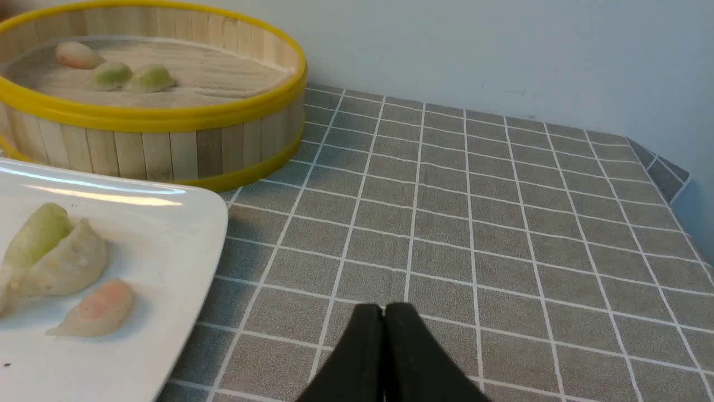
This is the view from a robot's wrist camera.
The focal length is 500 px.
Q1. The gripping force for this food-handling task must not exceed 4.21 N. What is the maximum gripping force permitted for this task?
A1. 4.21 N

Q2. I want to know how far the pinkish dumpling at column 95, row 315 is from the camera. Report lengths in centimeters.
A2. 27.2 cm.

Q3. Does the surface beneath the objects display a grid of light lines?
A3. Yes, the surface displays a grid of light lines.

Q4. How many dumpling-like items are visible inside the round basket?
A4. Three dumpling-like items are visible inside the round basket.

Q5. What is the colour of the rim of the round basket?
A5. Yellow

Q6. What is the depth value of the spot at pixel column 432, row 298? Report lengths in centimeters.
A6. 32.2 cm.

